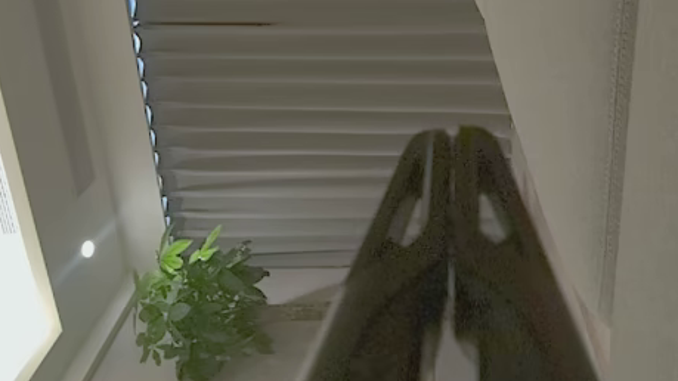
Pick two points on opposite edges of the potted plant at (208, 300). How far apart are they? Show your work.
Actual size ≈ 68.5 cm
Edge pixels: (142, 351), (253, 267)
Size in the image = √((253 - 142)² + (351 - 267)²) = 139 px
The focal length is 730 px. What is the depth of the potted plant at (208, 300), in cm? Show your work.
Depth = focal length · actual size / size in the image = 730 · 68.5 / 139 = 359.7 cm
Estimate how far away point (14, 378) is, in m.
3.327
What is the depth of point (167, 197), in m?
4.296
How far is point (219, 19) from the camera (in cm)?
391.5
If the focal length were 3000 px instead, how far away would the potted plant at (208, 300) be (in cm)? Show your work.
Depth = focal length · actual size / size in the image = 3000 · 68.5 / 139 = 1478.4 cm
